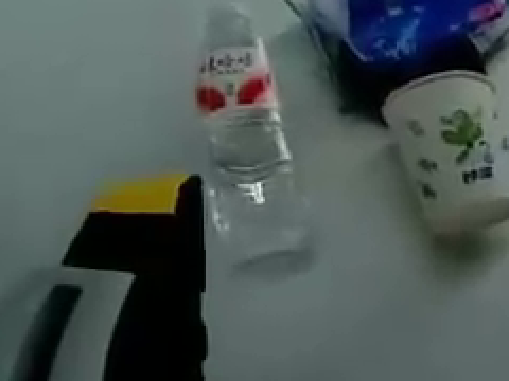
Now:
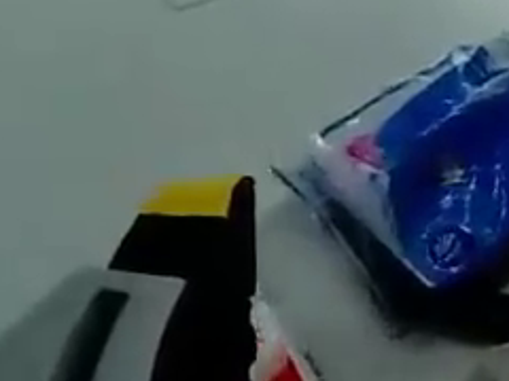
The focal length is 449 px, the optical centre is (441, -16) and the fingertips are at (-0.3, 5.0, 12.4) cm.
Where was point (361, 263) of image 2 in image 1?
[327, 56]
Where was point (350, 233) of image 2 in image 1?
[324, 38]
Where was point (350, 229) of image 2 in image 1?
[325, 32]
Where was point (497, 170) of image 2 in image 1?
[422, 10]
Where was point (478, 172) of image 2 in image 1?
[411, 11]
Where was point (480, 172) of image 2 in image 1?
[412, 10]
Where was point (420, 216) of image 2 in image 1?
[367, 26]
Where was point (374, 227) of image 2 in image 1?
[339, 31]
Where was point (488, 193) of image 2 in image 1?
[414, 22]
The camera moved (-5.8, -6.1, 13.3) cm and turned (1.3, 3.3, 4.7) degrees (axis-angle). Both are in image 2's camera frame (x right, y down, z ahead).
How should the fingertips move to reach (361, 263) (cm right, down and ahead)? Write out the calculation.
In image 1: (327, 56)
Lens distortion: too large to triangulate
Depth by eye ≈ 17.6 cm
Right of the camera ≈ -3.7 cm
Down from the camera ≈ 13.0 cm
Offset = (right, down, depth) − fingertips = (-3.7, 13.0, 17.6) − (-0.3, 5.0, 12.4) = (-3.4, 8.0, 5.2) cm
Between the fingers? no
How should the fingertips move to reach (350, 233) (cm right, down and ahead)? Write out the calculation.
In image 1: (324, 38)
Lens distortion: too large to triangulate
Depth by eye ≈ 18.2 cm
Right of the camera ≈ -4.2 cm
Down from the camera ≈ 11.6 cm
Offset = (right, down, depth) − fingertips = (-4.2, 11.6, 18.2) − (-0.3, 5.0, 12.4) = (-3.9, 6.6, 5.8) cm
Between the fingers? no
